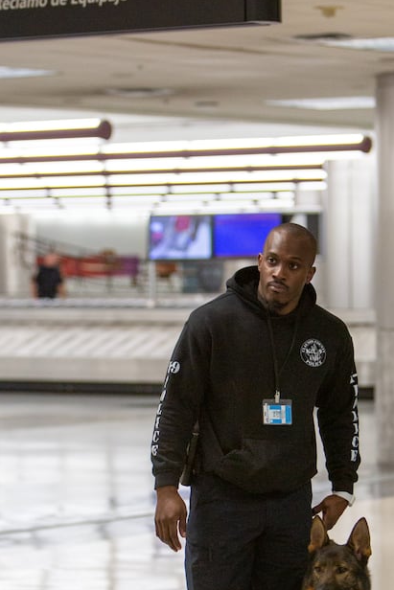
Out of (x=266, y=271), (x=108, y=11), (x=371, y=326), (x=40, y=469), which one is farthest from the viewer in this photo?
(x=371, y=326)

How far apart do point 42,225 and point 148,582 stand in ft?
125

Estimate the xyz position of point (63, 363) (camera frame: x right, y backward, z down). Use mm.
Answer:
(-2066, -25301, 1062)

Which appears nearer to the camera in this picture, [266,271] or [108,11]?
[266,271]

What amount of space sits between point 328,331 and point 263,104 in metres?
12.9

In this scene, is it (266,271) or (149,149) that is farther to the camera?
(149,149)

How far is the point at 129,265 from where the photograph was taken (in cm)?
4302

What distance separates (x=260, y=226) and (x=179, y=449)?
23309 millimetres

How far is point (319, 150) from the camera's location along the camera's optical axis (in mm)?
25758

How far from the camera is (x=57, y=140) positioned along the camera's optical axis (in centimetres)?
2238

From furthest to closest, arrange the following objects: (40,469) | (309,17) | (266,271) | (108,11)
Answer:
1. (40,469)
2. (309,17)
3. (108,11)
4. (266,271)

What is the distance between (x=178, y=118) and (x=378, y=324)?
581cm

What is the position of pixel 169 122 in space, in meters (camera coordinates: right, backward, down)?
(-0.39, -23.01, -2.42)

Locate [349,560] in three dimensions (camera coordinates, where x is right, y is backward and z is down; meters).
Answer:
(0.48, -5.16, 0.84)

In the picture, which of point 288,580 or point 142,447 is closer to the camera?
point 288,580

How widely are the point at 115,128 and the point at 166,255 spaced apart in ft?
15.4

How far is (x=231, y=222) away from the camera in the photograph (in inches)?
1123

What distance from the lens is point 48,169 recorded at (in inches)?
1171

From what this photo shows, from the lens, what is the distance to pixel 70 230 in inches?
1863

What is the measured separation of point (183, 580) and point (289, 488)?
4.22 metres

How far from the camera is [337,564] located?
514cm

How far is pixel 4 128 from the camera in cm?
2260

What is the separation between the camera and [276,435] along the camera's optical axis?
5.29 m
